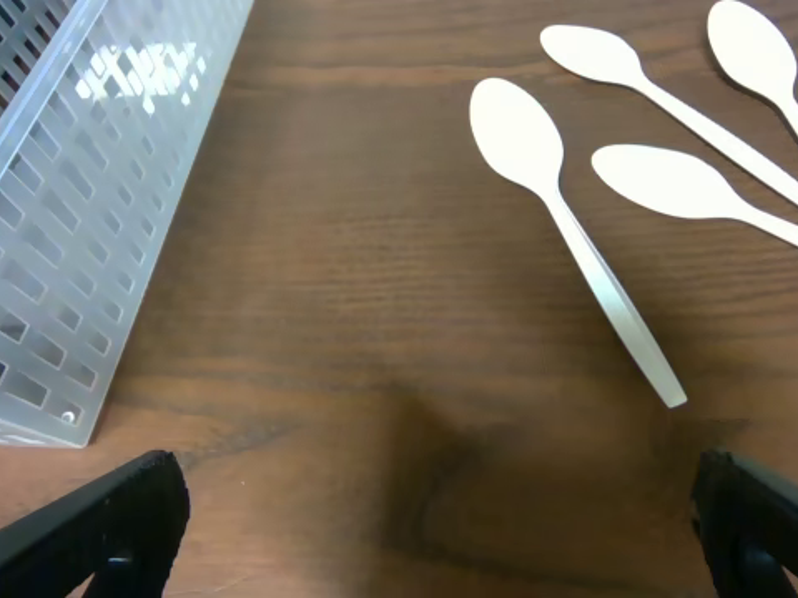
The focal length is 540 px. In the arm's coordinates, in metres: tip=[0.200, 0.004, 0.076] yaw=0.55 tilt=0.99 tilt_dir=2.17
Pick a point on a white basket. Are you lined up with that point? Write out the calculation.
White basket: pixel (62, 88)
Spot straight below the gripper: (448, 555)
Error right in the image ≈ -0.123 m
Error up in the image ≈ 0.130 m
Image right, in the arm's axes = (cos(yaw), sin(yaw)) = (cos(0.55), sin(0.55)) = (0.853, 0.523)
Image up, in the arm's axes = (-sin(yaw), cos(yaw)) = (-0.523, 0.853)
Move = error right × image right + error up × image up = -0.123 × (0.853, 0.523) + 0.130 × (-0.523, 0.853) = (-0.173, 0.047) m
New position = tip + move = (0.200, 0.004) + (-0.173, 0.047) = (0.027, 0.051) m
Length of the move = √((-0.173)² + 0.047²) = 0.179 m
Lined up (within 0.02 m)? 0.179 ≥ 0.02, so no
